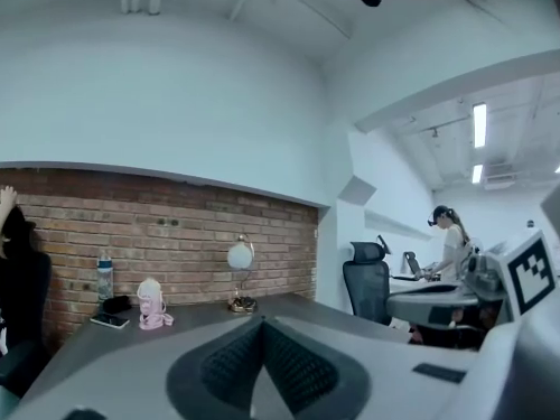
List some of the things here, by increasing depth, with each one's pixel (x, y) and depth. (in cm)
globe table lamp: [241, 255], 85.4 cm
black office chair: [366, 276], 107.9 cm
black office chair: [414, 267], 230.5 cm

